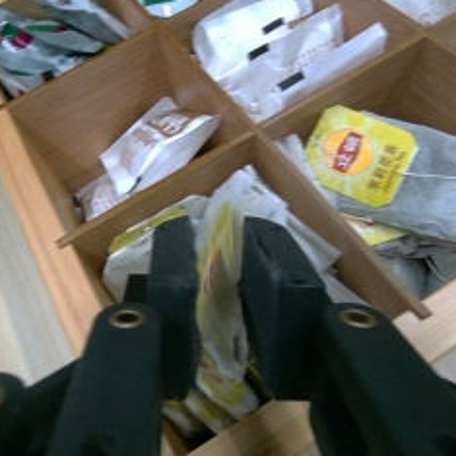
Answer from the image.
For the yellow tag at <361, 150>, the width is 31 mm.
The distance from the camera to the yellow tag at <361, 150> is 138 mm.
